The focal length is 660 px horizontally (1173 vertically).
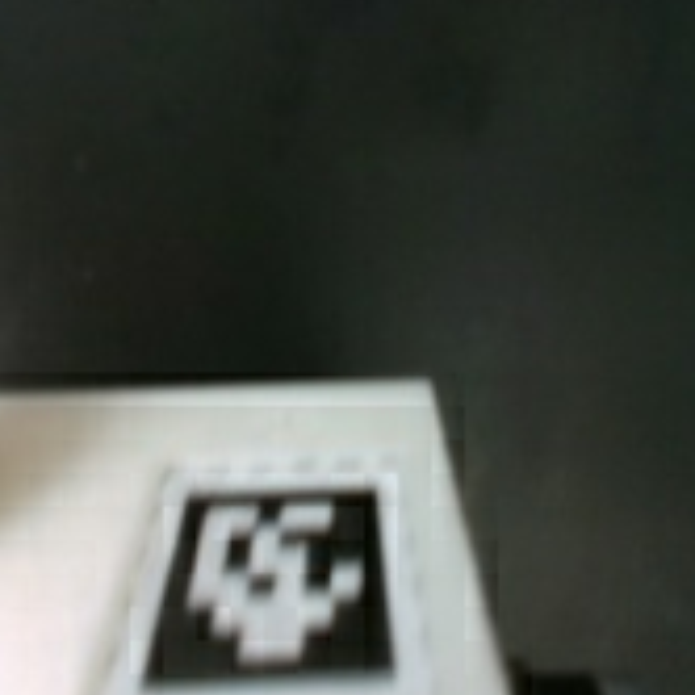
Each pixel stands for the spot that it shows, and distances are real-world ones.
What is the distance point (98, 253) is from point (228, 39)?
0.116 ft

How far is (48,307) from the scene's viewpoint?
131 millimetres

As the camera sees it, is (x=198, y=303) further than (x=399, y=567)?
Yes

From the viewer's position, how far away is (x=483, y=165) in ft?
0.420

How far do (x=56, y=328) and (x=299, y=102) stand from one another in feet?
0.182

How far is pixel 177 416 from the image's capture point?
80 mm

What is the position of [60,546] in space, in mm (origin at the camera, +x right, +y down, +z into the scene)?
(-27, 11, 63)

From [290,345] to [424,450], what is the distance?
0.209 feet

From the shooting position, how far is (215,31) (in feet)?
0.400

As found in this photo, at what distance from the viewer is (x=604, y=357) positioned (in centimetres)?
13.7

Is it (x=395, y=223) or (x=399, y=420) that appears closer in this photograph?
(x=399, y=420)

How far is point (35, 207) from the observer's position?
5.02 inches

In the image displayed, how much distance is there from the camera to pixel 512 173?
0.129 meters

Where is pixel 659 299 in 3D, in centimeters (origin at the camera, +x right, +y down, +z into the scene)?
(6.3, -0.5, 13.4)

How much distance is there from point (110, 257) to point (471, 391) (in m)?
0.074

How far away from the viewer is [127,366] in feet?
0.441

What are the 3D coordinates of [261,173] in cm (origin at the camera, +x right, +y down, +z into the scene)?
(-1.7, -1.9, 12.7)

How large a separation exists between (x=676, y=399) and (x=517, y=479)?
3.4 cm

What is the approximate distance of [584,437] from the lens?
0.140m

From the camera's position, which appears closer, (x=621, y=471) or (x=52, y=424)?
(x=52, y=424)
